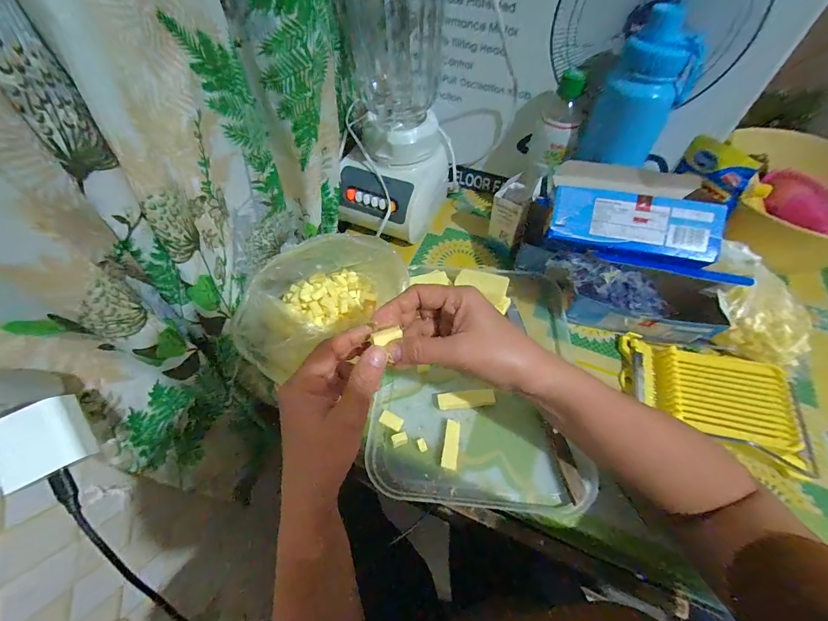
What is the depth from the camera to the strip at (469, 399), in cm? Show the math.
Edges: (437, 404), (495, 396)
Actual size across the line of sight ≈ 7.0 cm
Size in the image = sqrt((495 - 437)^2 + (404 - 396)^2) = 59 px
Focal length ≈ 350 px
Depth = focal length * actual size / size in the image = 350 * 7.0 / 59 = 41.5 cm
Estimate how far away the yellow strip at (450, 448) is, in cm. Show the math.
Edges: (454, 420), (448, 470)
Actual size across the line of sight ≈ 5.6 cm
Size in the image = sqrt((454 - 448)^2 + (470 - 420)^2) = 50 px
Depth = focal length * actual size / size in the image = 350 * 5.6 / 50 = 39.2 cm
